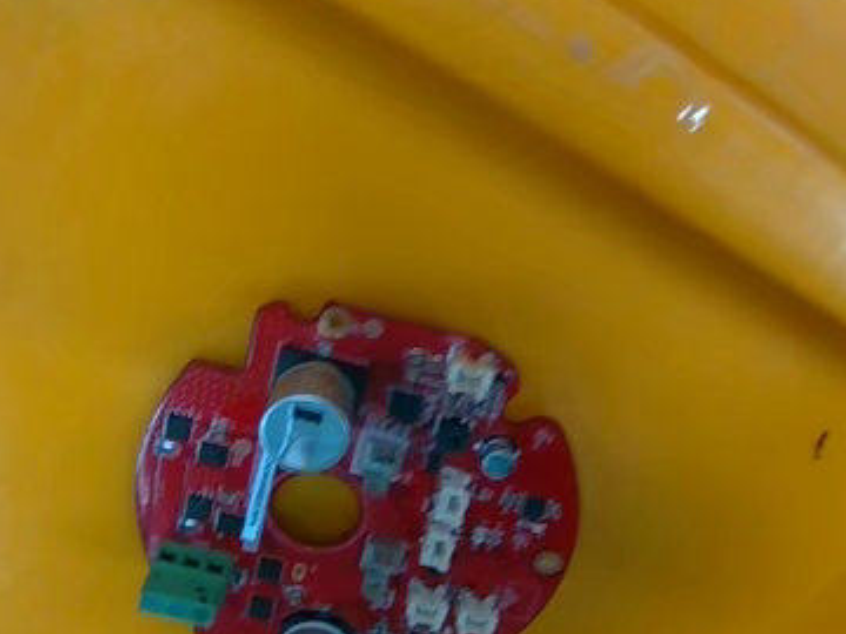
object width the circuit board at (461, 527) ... 3.6 in.
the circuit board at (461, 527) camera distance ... 7.6 in.
